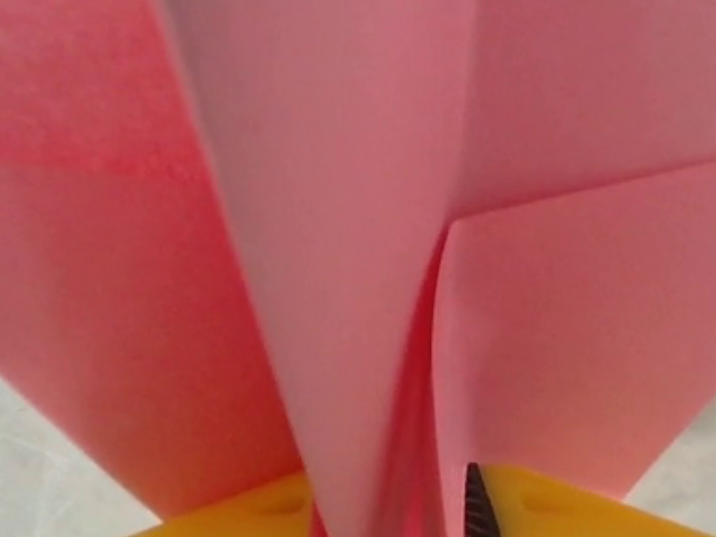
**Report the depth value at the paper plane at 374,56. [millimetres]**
69

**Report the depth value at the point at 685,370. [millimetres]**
91

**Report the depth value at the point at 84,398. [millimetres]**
94

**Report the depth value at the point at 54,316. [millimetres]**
89

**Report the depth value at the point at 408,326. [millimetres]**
84

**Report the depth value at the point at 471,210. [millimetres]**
82

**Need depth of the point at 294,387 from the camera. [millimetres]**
78

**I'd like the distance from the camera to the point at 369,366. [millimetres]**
81

